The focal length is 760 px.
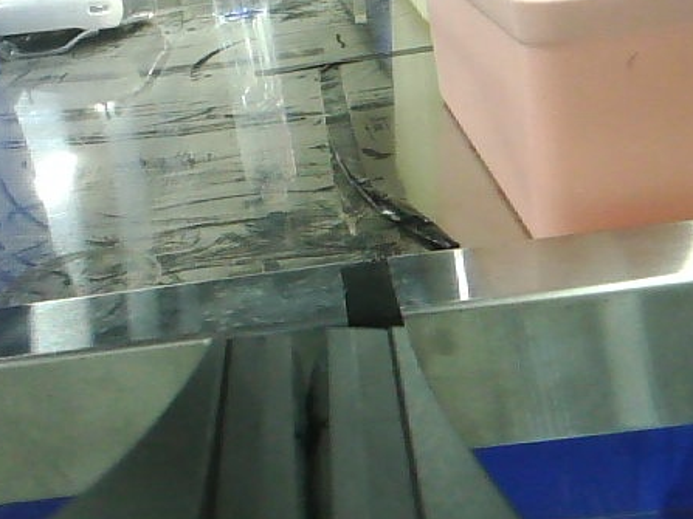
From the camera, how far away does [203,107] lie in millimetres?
544

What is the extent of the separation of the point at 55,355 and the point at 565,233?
18.9cm

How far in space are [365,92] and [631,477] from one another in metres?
0.559

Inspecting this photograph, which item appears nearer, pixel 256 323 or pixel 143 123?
pixel 256 323

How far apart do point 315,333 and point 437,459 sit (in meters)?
0.029

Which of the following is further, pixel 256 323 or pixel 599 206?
pixel 599 206

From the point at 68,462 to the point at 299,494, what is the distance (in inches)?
7.95

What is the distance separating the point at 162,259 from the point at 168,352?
0.344ft

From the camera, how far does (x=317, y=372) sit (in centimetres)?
10.1

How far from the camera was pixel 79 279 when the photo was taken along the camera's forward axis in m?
0.337

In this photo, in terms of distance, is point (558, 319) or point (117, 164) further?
point (117, 164)

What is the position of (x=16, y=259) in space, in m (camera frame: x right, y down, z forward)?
(-0.157, 0.000, 0.362)

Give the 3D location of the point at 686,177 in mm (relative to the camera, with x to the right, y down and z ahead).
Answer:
(124, -31, 289)

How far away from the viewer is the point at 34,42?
776 mm

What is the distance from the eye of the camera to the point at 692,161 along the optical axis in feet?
0.938

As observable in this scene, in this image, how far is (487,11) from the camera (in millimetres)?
303

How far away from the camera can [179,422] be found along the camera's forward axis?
90 millimetres

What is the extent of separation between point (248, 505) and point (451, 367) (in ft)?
0.599

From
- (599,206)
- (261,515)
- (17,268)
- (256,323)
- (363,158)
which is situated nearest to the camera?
(261,515)

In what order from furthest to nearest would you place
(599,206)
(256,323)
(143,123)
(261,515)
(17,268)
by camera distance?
(143,123) > (17,268) > (599,206) > (256,323) > (261,515)

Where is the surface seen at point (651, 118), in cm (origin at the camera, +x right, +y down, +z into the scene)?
(10.8, -5.0, 27.6)

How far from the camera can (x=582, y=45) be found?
260mm

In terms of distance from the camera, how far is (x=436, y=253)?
273 millimetres
